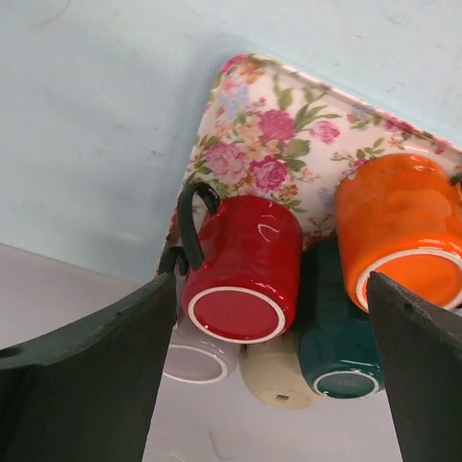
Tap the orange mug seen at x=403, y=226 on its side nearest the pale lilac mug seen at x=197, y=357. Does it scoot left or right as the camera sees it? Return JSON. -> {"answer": "right"}
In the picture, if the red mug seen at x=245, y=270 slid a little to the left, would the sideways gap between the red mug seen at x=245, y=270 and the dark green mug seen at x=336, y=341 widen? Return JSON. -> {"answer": "yes"}
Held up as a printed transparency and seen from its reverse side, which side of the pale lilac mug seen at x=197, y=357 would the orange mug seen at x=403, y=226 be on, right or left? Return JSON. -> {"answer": "left"}
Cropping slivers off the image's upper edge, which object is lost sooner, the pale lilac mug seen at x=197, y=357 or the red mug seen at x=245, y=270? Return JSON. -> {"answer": "the red mug"}
